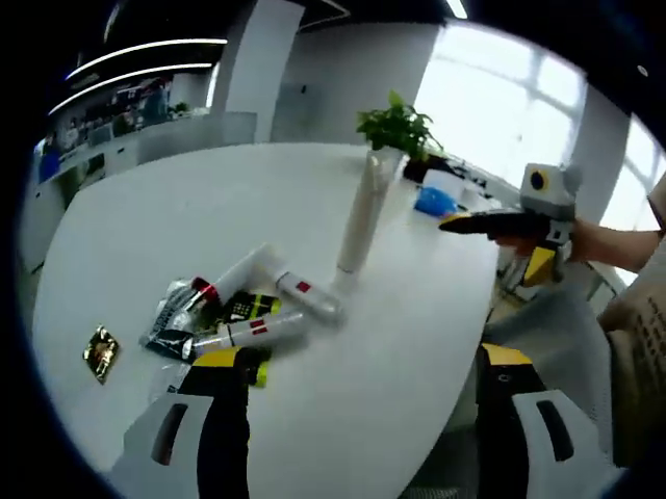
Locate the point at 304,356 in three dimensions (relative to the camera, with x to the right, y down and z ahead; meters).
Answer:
(-0.053, 0.105, 0.211)

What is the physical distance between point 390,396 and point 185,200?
54.2 cm

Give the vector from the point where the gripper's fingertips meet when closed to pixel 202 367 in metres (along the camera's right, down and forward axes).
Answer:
(-0.067, 0.000, -0.051)

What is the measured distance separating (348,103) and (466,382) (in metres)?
2.822

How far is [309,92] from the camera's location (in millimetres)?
2334

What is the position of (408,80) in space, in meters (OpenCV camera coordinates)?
(0.575, -1.892, 1.769)

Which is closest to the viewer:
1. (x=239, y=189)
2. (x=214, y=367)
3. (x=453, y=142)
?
(x=214, y=367)

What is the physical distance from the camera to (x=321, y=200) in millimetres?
530

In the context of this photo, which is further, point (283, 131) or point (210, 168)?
point (283, 131)

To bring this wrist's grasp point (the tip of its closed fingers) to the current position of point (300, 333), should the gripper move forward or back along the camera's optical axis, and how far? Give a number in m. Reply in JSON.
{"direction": "forward", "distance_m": 0.087}

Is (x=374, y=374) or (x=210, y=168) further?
(x=210, y=168)

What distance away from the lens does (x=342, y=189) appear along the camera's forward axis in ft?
2.046

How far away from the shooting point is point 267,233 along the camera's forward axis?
1.198 feet

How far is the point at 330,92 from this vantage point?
2.221 m

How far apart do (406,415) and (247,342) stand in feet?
0.568

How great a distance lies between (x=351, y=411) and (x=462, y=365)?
0.522ft

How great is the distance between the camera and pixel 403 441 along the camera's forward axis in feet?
0.501

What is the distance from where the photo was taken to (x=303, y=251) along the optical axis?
0.353 meters

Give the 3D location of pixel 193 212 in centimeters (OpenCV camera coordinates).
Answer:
(-33.1, -8.9, 35.6)

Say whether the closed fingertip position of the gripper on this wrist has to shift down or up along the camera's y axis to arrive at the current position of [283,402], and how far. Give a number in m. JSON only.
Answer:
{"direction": "down", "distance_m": 0.086}

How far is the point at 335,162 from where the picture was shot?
35.03 inches

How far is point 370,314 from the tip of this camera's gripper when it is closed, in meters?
0.161

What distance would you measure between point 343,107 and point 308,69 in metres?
0.935

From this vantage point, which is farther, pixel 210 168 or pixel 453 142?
pixel 453 142

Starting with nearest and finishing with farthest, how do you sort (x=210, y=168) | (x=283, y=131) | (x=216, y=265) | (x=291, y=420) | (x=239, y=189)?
1. (x=291, y=420)
2. (x=216, y=265)
3. (x=239, y=189)
4. (x=210, y=168)
5. (x=283, y=131)

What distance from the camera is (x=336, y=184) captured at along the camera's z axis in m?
0.654

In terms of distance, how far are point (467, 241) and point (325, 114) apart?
104.34 inches
